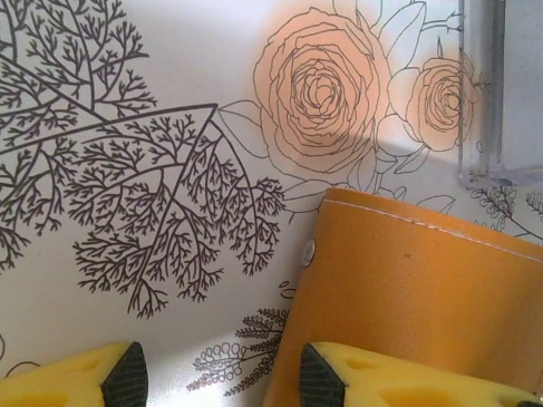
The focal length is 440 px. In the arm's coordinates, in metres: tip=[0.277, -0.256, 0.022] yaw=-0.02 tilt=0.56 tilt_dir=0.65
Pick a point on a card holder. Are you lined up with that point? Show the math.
Card holder: pixel (432, 290)
Where the gripper would land: (215, 344)
Offset right in the picture ~ 0.037 m
Offset up in the picture ~ 0.016 m
Picture right, in the arm's axes = (cos(yaw), sin(yaw)) = (cos(-0.02), sin(-0.02)) = (1.000, -0.020)
Picture up, in the arm's axes = (-sin(yaw), cos(yaw)) = (0.020, 1.000)
Move = offset right * picture right + offset up * picture up = 0.037 * (1.000, -0.020) + 0.016 * (0.020, 1.000) = (0.037, 0.015) m
Goal = tip + move = (0.277, -0.256) + (0.037, 0.015) = (0.314, -0.241) m
Length of the move = sqrt(0.037**2 + 0.015**2) = 0.040 m
Lined up (within 0.02 m)? 0.040 >= 0.02, so no
